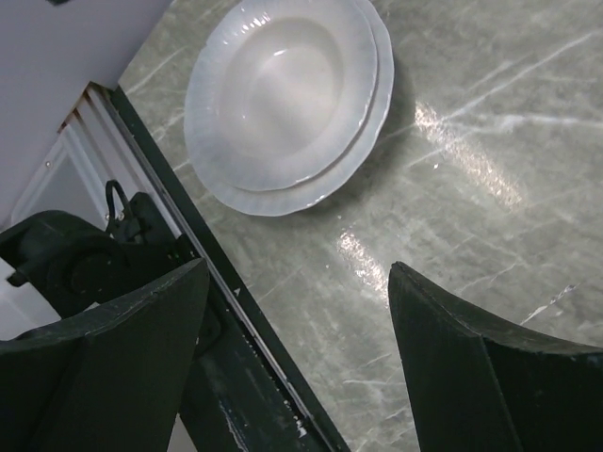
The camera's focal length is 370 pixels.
Question: What is the range offset of point (x=188, y=104) behind point (x=444, y=277)?
A. 8 cm
B. 16 cm
Answer: A.

Question: Determine the distance from point (x=455, y=360) to point (x=311, y=346).
A. 17 cm
B. 40 cm
C. 11 cm
D. 26 cm
Answer: D.

Question: Need depth of point (x=455, y=360) from the camera.
A. 4 cm
B. 17 cm
C. 35 cm
D. 8 cm
Answer: D.

Question: Estimate depth: point (x=254, y=31).
A. 34 cm
B. 23 cm
C. 51 cm
D. 77 cm
Answer: A.

Question: If I'm looking through this camera, how far away is point (x=222, y=127)?
A. 71 cm
B. 17 cm
C. 35 cm
Answer: C.

Question: Looking at this photo, what's the depth of point (x=311, y=346)?
A. 33 cm
B. 19 cm
Answer: A.

Question: Can you tell if point (x=319, y=316) is more than 80 cm away from the camera?
A. No
B. Yes
Answer: A.

Question: If I drew a straight line from point (x=222, y=127) to point (x=254, y=31), how long would it be?
A. 31 cm
B. 9 cm
C. 5 cm
D. 17 cm
Answer: B.

